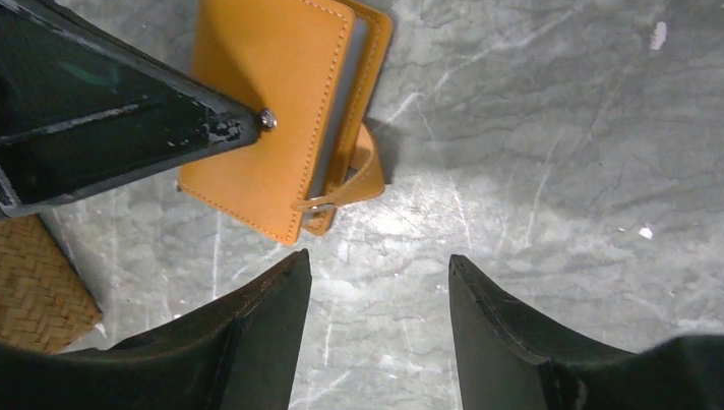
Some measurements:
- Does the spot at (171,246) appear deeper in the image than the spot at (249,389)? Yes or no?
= Yes.
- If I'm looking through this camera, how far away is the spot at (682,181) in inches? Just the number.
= 5.6
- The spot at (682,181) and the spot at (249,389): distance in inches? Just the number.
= 5.9
